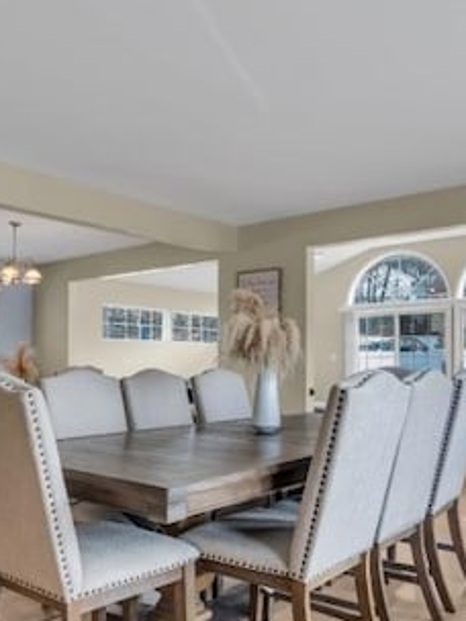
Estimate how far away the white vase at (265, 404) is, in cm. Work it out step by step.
Edge pixels: (265, 365), (268, 434)
Actual size ≈ 30.9 cm
Size in pixels = sqrt((268 - 265)^2 + (434 - 365)^2) = 69 px
Focal length ≈ 640 px
Depth = focal length * actual size / size in pixels = 640 * 30.9 / 69 = 286.6 cm
